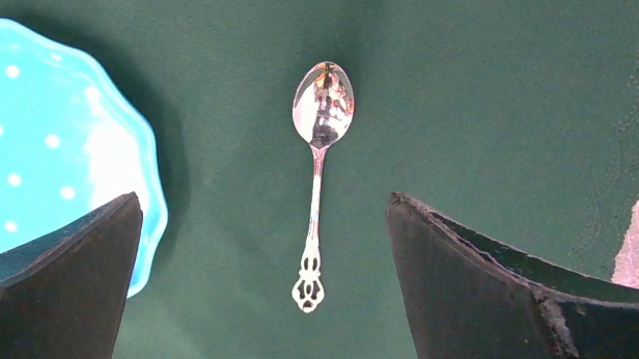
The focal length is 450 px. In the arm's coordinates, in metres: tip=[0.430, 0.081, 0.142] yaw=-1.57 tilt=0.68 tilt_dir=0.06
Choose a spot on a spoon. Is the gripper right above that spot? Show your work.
Spoon: pixel (323, 111)
Going straight down, the gripper lands at: (275, 137)
Gap right in the picture ≈ 0.027 m
Gap up in the picture ≈ 0.019 m
Picture right, in the arm's axes = (cos(yaw), sin(yaw)) = (cos(-1.57), sin(-1.57)) = (0.001, -1.000)
Picture up, in the arm's axes = (-sin(yaw), cos(yaw)) = (1.000, 0.001)
Move = gap right × picture right + gap up × picture up = 0.027 × (0.001, -1.000) + 0.019 × (1.000, 0.001) = (0.019, -0.027) m
Target = tip + move = (0.430, 0.081) + (0.019, -0.027) = (0.449, 0.054) m
Distance to move = √(0.019² + (-0.027)²) = 0.033 m
Lined up (within 0.02 m)? 0.033 ≥ 0.02, so no
